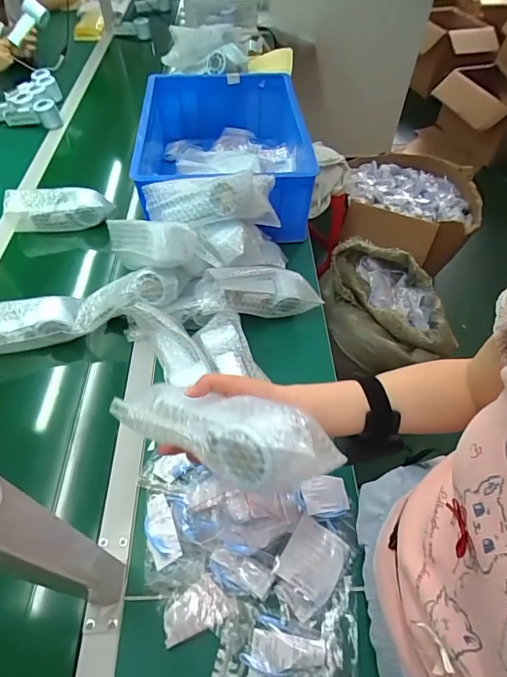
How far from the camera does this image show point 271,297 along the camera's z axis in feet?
2.29

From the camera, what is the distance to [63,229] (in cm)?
88.5

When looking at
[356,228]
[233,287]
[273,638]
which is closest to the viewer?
[273,638]

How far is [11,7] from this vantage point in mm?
1851

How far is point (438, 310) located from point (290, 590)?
963 mm

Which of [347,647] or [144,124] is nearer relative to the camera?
[347,647]

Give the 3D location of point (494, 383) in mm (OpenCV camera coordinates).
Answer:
(238, 44, 402)

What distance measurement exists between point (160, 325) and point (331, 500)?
35.6 cm

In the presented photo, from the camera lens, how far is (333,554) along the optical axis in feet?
1.62

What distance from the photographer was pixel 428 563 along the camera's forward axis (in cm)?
32.3

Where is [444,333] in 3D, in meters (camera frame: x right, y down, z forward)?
(0.538, -0.015, 1.149)

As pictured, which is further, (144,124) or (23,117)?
(23,117)

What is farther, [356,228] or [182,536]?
[356,228]

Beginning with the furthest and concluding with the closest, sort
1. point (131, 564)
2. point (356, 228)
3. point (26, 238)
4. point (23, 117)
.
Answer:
point (356, 228) → point (23, 117) → point (26, 238) → point (131, 564)

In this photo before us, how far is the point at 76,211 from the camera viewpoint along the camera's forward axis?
0.86 m

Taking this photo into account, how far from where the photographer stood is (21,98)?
3.739 ft

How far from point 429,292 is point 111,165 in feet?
3.86

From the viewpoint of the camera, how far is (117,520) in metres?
0.53

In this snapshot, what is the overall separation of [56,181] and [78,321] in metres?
0.86

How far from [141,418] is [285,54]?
1315 mm

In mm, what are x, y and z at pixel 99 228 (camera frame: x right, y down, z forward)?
(-340, -244, 902)

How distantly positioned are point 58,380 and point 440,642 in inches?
38.12

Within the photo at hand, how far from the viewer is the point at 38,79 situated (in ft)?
3.94
